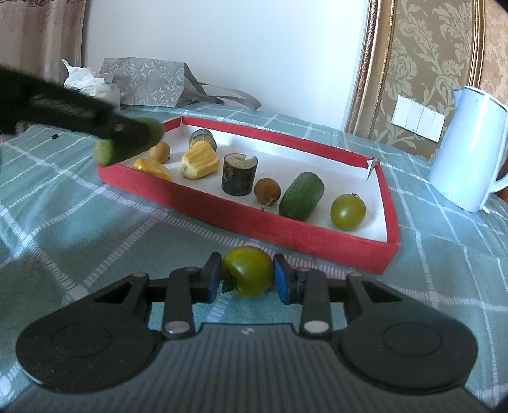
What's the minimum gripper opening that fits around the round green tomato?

About 2.4 cm, judging by the image.

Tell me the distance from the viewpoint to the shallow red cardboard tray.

That's 18.8 cm.

